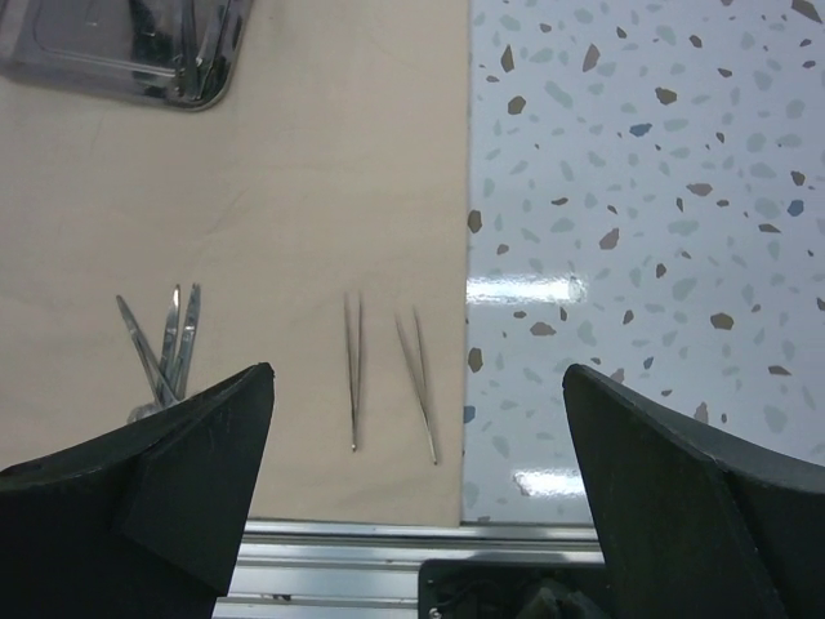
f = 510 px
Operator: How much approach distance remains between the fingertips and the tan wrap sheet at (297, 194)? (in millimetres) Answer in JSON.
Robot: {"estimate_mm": 288}
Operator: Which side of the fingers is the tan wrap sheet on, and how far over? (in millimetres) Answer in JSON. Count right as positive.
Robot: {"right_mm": -110}
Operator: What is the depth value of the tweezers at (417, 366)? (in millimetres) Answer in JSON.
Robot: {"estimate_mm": 426}
